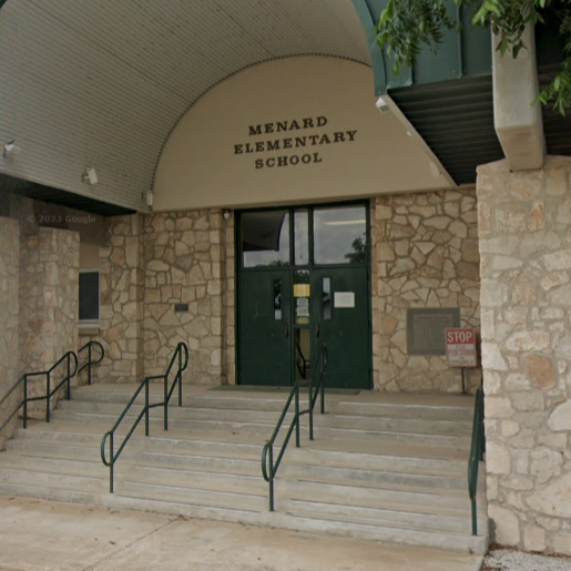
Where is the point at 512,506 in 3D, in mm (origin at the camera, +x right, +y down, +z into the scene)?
(1984, 1908, 7390)

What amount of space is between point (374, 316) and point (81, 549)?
5729mm

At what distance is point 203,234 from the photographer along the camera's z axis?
1270cm

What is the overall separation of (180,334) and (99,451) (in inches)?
131

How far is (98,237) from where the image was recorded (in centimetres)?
1293

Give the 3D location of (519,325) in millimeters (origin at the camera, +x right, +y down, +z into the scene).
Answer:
(2102, 339, 7379)

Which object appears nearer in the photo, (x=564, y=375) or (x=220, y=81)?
(x=564, y=375)

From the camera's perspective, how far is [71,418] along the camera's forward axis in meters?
10.9

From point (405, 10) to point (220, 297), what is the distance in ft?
24.1

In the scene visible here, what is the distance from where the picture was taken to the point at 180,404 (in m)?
10.9

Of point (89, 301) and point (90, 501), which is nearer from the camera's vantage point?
point (90, 501)

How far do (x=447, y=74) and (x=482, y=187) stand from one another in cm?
140

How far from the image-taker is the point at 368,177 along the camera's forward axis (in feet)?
37.8

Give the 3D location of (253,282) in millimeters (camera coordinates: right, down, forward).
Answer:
(-520, -69, 12695)

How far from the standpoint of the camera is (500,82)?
6.05 m

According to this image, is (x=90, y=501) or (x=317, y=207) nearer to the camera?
(x=90, y=501)

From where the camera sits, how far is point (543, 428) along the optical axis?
23.9 feet

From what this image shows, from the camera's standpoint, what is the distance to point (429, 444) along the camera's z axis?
29.8ft

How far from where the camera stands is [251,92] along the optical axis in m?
12.3

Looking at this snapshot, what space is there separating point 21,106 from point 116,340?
182 inches

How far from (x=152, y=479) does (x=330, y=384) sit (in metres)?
3.95

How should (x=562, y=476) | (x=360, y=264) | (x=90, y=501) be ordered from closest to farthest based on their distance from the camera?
(x=562, y=476), (x=90, y=501), (x=360, y=264)

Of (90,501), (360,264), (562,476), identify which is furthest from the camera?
(360,264)
